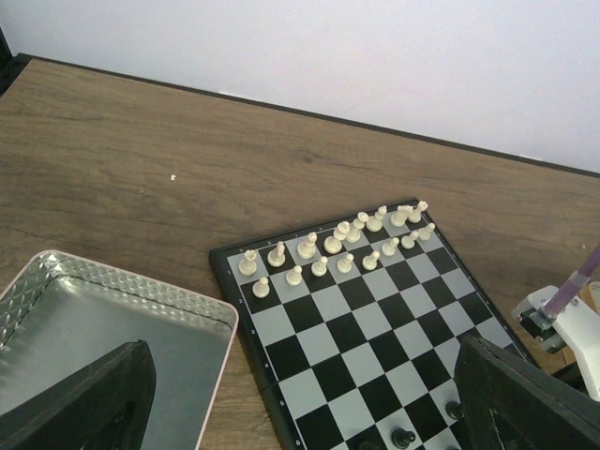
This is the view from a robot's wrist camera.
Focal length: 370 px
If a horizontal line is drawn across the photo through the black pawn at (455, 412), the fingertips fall above it.
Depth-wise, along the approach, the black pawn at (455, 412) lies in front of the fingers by 16 cm.
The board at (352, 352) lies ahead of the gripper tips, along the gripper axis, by 19 cm.
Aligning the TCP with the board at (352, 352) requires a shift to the right.
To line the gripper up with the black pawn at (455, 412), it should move 14 cm to the right and 22 cm down.
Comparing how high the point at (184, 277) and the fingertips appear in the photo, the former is higher.
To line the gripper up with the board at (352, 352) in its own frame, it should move 5 cm to the right and 18 cm down.
